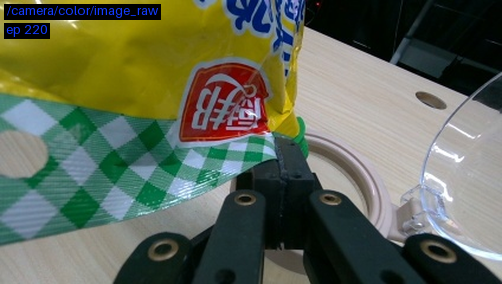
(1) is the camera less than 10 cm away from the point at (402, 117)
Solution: no
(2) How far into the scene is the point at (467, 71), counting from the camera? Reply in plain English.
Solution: Depth: 106.0 cm.
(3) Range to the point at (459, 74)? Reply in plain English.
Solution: Approximately 104.2 cm.
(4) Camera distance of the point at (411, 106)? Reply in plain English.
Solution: It's 39.5 cm away.
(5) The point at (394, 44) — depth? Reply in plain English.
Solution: Its depth is about 163.3 cm.
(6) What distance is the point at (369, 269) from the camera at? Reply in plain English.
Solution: Close to 4.9 cm.
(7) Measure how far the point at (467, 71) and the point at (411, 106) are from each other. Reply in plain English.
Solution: Estimated: 96.0 cm.
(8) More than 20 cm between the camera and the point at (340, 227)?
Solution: no
